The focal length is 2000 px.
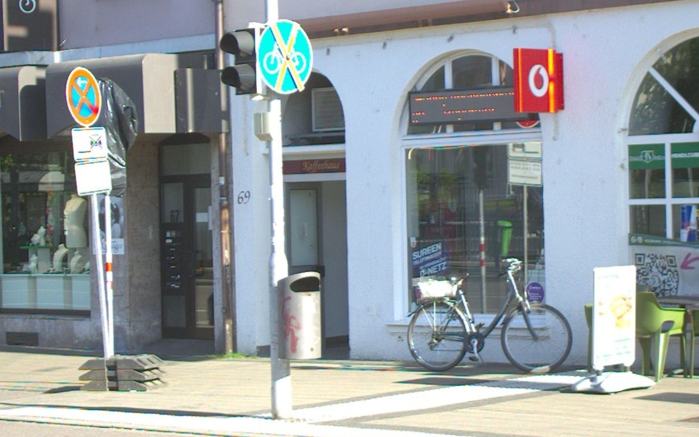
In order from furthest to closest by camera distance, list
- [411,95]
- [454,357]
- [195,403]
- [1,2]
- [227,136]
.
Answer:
[1,2] > [227,136] > [411,95] > [454,357] > [195,403]

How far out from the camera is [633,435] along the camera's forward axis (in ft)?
47.0

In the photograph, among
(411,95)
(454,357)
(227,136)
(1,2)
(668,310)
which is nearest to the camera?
(668,310)

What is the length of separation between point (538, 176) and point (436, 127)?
3.16 meters

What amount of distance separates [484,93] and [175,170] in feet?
17.9

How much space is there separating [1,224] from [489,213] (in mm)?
7289

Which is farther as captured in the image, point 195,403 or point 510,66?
point 510,66

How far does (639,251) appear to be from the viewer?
68.0 feet

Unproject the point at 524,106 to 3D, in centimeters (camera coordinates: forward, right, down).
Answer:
(2170, 189, -120)

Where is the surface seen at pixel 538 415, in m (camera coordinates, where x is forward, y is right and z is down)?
(15.90, 1.50, 1.54)

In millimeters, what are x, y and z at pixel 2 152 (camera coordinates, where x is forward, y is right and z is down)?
(27745, -4828, -906)

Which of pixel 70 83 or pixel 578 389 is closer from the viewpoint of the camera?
pixel 578 389

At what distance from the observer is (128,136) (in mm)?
21007

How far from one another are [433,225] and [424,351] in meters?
1.56

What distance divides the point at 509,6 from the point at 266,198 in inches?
169

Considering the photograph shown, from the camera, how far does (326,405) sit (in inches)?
665

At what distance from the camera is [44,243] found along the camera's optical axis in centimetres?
2785

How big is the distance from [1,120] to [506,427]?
14105mm

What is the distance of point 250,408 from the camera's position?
16.7 meters

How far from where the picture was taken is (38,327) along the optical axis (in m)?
27.0

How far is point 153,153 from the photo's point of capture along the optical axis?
25664mm

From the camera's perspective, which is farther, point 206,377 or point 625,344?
point 206,377

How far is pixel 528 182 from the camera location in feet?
82.5
